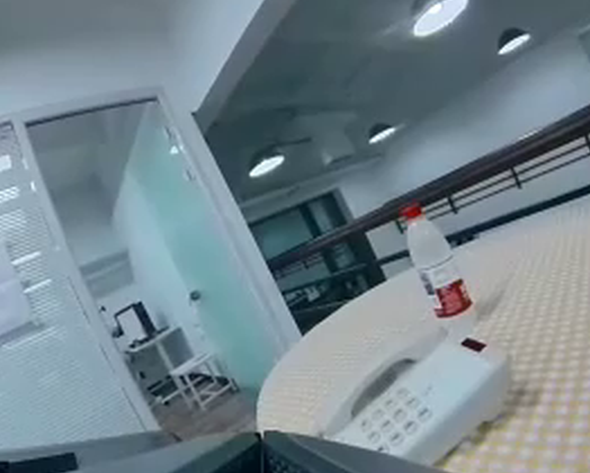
<question>Which of pixel (483, 21) and pixel (480, 320) is at the greater distance from the camera?</question>
<answer>pixel (483, 21)</answer>
<question>Quick one: pixel (235, 25) nearer the lens than pixel (419, 23)? Answer yes or no.</question>
<answer>yes</answer>
<question>Between pixel (233, 388) and pixel (39, 167), which is at greater depth?</question>
<answer>pixel (233, 388)</answer>
<question>what is distance of pixel (528, 75) to the camera
Report lengths in meters.</question>
<answer>4.86 metres</answer>
